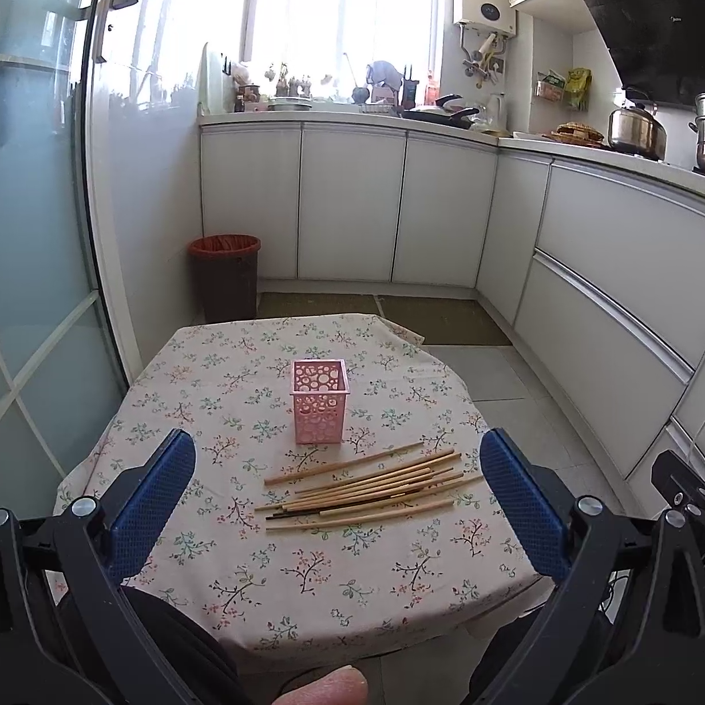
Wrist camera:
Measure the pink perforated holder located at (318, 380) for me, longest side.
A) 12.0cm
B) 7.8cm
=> A) 12.0cm
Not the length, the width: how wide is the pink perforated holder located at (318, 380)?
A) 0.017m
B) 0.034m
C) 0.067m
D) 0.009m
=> C) 0.067m
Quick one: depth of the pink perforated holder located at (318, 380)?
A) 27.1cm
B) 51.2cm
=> B) 51.2cm
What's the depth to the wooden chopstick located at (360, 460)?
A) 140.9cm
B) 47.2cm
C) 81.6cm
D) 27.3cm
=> B) 47.2cm
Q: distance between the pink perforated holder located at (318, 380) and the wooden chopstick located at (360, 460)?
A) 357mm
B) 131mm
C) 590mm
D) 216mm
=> B) 131mm
